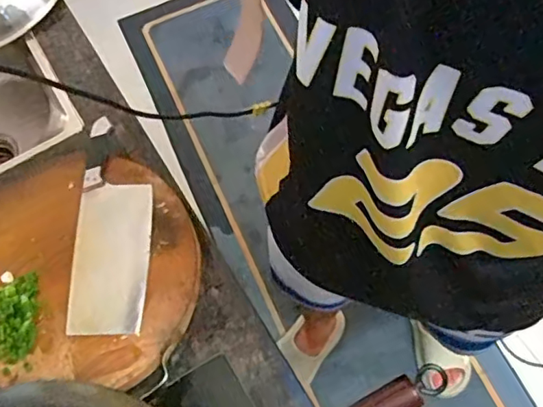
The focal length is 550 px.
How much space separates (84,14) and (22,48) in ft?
3.812

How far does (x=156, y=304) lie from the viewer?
0.725m

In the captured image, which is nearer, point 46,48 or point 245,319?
point 245,319

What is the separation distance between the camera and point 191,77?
2089mm

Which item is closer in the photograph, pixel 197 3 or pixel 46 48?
pixel 46 48

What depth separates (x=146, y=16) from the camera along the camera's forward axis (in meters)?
2.084

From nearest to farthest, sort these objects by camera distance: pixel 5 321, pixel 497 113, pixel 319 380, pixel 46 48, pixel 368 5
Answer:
pixel 368 5
pixel 497 113
pixel 5 321
pixel 46 48
pixel 319 380

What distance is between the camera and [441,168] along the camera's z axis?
37.2 cm

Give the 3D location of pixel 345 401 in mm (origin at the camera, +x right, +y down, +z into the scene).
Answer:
(188, 505, 1397)

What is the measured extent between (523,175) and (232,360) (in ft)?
1.615

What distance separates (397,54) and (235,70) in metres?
0.170

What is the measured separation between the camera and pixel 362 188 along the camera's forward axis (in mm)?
430

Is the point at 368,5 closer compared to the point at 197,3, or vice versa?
the point at 368,5

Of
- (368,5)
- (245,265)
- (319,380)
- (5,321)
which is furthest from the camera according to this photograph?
(245,265)

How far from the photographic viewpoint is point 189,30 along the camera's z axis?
210.2 cm

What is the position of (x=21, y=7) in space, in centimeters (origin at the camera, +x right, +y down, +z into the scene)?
(-46.8, -36.6, 102.7)

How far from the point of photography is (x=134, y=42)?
203.4 centimetres

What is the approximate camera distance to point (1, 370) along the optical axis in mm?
702

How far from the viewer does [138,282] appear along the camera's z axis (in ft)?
2.433

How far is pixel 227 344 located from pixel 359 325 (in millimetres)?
861

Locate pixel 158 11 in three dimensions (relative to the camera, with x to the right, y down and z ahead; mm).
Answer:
(-432, -734, 2103)

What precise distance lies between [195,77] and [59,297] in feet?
4.904

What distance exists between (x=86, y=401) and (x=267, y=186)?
34.1 cm
